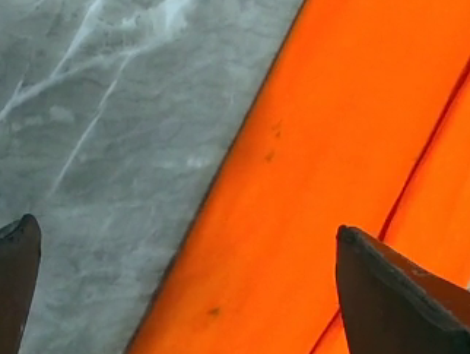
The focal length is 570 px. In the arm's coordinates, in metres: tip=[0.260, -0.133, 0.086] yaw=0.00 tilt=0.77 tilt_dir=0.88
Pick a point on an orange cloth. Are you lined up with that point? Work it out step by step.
Orange cloth: pixel (441, 43)
Going straight down, the gripper lands at: (85, 159)
Gap right in the image ≈ 0.178 m
Gap up in the image ≈ 0.036 m
Image right, in the arm's axes = (cos(yaw), sin(yaw)) = (cos(0.00), sin(0.00)) = (1.000, 0.000)
Image up, in the arm's axes = (-sin(yaw), cos(yaw)) = (0.000, 1.000)
Move = gap right × image right + gap up × image up = 0.178 × (1.000, 0.000) + 0.036 × (0.000, 1.000) = (0.178, 0.036) m
New position = tip + move = (0.260, -0.133) + (0.178, 0.036) = (0.438, -0.097) m
Length of the move = √(0.178² + 0.036²) = 0.182 m
Lined up (within 0.02 m)? 0.182 ≥ 0.02, so no
